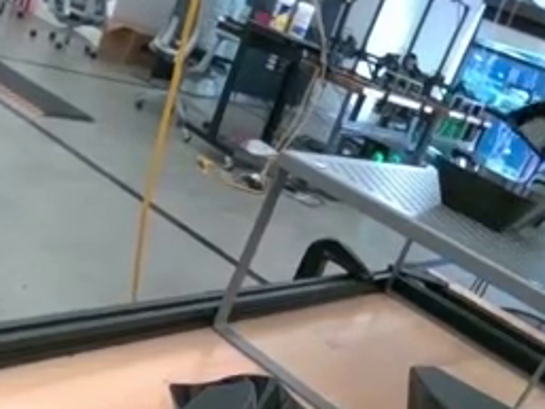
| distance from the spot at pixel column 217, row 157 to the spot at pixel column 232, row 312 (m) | 3.7 |
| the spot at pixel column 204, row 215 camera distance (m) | 3.3 |
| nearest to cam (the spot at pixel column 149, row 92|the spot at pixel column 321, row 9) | spot at pixel column 321, row 9 |
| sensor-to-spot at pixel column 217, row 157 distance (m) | 4.3 |
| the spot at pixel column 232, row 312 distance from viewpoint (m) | 0.6 |
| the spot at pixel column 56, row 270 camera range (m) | 2.3 |
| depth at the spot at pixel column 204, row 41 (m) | 4.3 |
